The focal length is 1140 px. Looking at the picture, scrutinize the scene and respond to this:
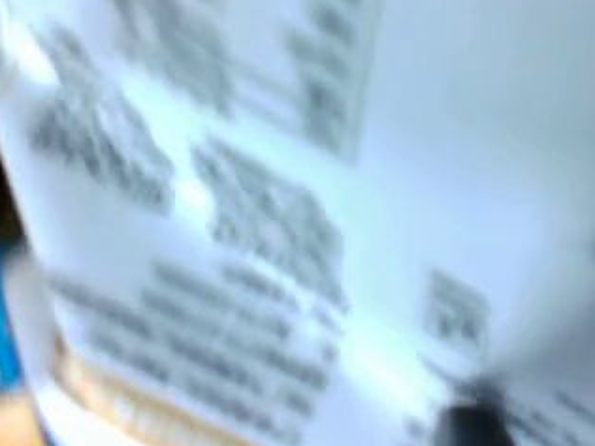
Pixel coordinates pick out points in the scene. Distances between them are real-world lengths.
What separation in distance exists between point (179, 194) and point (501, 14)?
0.151 feet

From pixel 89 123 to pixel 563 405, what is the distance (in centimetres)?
6.3

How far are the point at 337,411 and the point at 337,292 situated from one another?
0.017m

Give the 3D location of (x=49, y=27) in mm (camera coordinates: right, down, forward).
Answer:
(-30, -23, 136)

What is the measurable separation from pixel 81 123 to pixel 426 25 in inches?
1.86

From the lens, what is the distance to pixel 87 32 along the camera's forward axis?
13.2 cm

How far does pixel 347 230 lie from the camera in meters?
0.126

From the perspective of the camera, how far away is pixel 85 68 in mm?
134

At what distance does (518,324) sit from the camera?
0.120m

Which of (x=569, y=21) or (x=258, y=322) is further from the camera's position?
(x=258, y=322)

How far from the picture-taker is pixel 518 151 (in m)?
0.112

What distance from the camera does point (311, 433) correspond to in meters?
0.142

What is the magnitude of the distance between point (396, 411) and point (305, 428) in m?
0.013

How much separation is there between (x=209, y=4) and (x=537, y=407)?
0.055m

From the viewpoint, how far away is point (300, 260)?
13.1 centimetres

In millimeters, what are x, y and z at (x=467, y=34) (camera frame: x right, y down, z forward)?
(16, -18, 110)

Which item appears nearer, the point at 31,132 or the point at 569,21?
the point at 569,21

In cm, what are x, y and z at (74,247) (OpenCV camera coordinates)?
(-2.8, 0.3, 14.4)

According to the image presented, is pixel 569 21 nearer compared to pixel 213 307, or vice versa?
pixel 569 21

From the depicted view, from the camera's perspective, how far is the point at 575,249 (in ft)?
0.374

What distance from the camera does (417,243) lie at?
122mm
